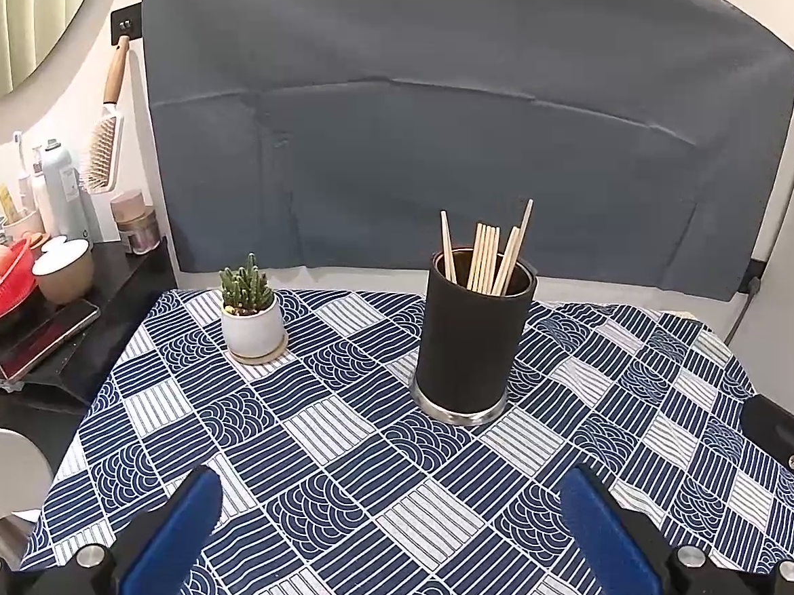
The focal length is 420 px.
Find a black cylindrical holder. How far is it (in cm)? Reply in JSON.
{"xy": [471, 333], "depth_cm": 38.4}
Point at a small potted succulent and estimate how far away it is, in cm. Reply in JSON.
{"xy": [253, 327], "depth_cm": 47.2}
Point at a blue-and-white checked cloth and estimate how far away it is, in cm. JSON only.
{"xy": [392, 593], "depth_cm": 30.5}
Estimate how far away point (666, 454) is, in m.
0.420
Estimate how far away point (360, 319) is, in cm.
59.2
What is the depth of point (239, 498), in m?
0.363
